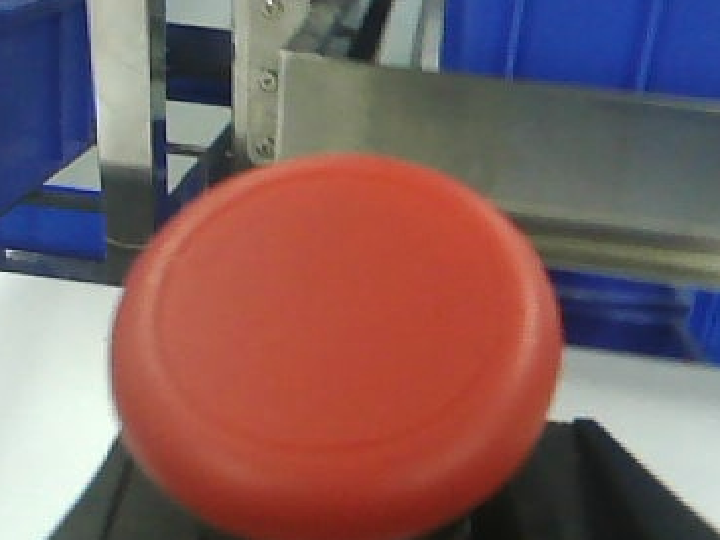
The steel shelf rail at (653,186) nearer to the lens than the point at (460,294)? Return a boolean.
false
quick q: the point at (614,42) farther from cam than the point at (148,349)? Return a boolean.
true
What depth does the camera see the red button at (338,343) at (centimeters)?
7.8 cm
The point at (125,30) is how far from the camera (centimeters)?
59.6 cm
Let me know the depth of the point at (68,535). I need it in centimeters.
9.1 cm
